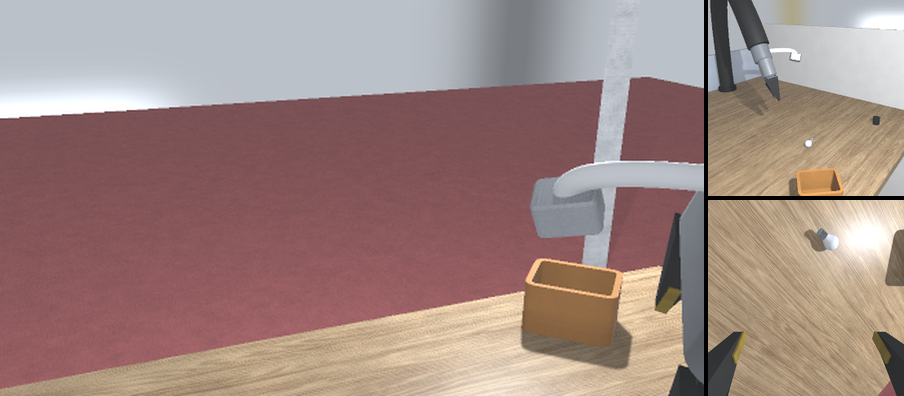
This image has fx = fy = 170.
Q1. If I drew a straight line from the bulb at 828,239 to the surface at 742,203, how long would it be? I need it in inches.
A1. about 4.8 in

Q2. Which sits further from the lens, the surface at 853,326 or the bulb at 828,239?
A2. the surface at 853,326

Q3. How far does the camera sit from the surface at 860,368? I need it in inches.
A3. about 14.2 in

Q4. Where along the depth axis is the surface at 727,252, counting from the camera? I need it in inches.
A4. about 8.1 in

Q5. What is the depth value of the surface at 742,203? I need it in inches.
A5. about 7.9 in

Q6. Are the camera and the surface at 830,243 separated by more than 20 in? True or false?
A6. false

